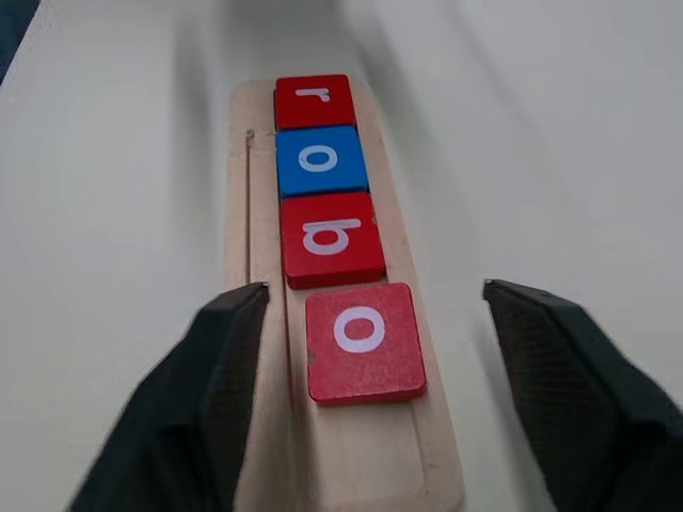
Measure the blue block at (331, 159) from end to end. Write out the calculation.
Actual span ~ 3.1 cm
Opposite edges: (278, 165), (362, 157)
Span in pixels = sqrt((362 - 278)**2 + (165 - 157)**2) = 84 px
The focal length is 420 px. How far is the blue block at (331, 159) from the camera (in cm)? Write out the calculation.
Depth = focal length * actual span / span in pixels = 420 * 3.1 / 84 = 15.5 cm
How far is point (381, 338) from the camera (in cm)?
11.8
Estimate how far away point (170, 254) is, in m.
0.15
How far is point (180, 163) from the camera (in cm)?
16.7
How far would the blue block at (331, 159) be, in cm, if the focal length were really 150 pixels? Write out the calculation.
Depth = focal length * actual span / span in pixels = 150 * 3.1 / 84 = 5.5 cm
